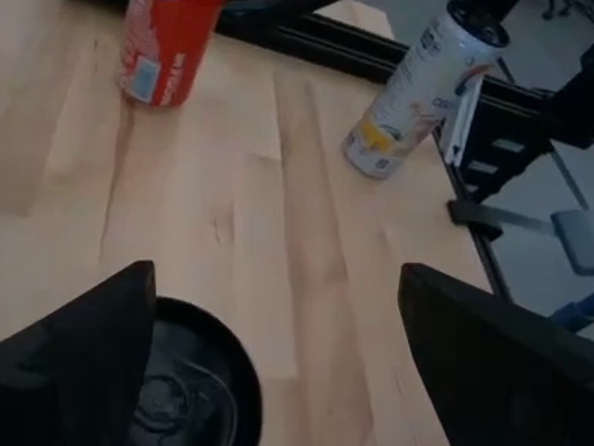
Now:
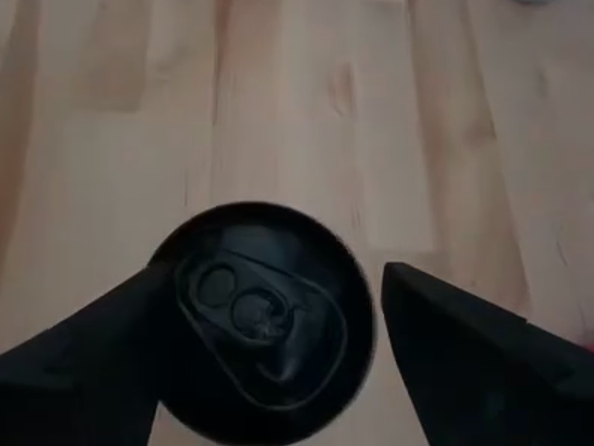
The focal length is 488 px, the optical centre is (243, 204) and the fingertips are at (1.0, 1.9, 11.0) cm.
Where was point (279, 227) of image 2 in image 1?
[179, 324]
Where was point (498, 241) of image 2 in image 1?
[349, 372]
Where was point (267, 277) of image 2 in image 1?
[176, 360]
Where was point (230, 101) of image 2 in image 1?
[120, 220]
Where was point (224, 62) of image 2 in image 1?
[118, 184]
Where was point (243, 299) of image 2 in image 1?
[150, 383]
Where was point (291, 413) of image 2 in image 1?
out of view
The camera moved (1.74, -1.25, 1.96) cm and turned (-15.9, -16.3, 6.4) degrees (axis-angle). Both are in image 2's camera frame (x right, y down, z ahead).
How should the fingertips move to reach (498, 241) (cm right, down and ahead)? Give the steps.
In image 1: (349, 372)
Lens distortion: small
Corrected for the turn = (349, 372) rotated by (15.9, 16.3, -6.4) degrees = (511, 219)
Disparity in y = 219 - 241 = -22 px
Pixels from centre = 219 - 204 = 15 px
Depth = (focal length * move down - pixels from centre * move ahead) / disparity = (488 * (-1.25) - 15 * 1.96) / (-22) = (-610 - 29.4) / (-22) = -639.4 / (-22) = 29.1 cm
Right of the camera = (x - centre x) * depth / focal length = (498 - 243) * 29.1 / 488 = 15.2 cm
Down from the camera = (y - centre y) * depth / focal length = (241 - 204) * 29.1 / 488 = 2.2 cm
From the fingertips = (right, down, depth) - fingertips = (15.2, 2.2, 29.1) - (1.0, 1.9, 11.0) = (14.2, 0.3, 18.1) cm
Is that point where the fingertips would close? no
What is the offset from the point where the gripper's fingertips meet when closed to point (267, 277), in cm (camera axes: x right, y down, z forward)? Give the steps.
In image 1: (176, 360)
Lens distortion: small
Corrected for the turn = (176, 360) rotated by (15.9, 16.3, -6.4) degrees = (326, 218)
Disparity in x = 326 - 267 = 59 px
Pixels from centre = 326 - 243 = 83 px
Depth = (focal length * move right - pixels from centre * move ahead) / disparity = (488 * 1.74 - 83 * 1.96) / 59 = (849.12 - 162.68) / 59 = 686.44 / 59 = 11.6 cm
Right of the camera = (x - centre x) * depth / focal length = (267 - 243) * 11.6 / 488 = 0.6 cm
Down from the camera = (y - centre y) * depth / focal length = (277 - 204) * 11.6 / 488 = 1.7 cm
From the fingertips = (right, down, depth) - fingertips = (0.6, 1.7, 11.6) - (1.0, 1.9, 11.0) = (-0.4, -0.2, 0.6) cm
Is that point where the fingertips would close? maybe
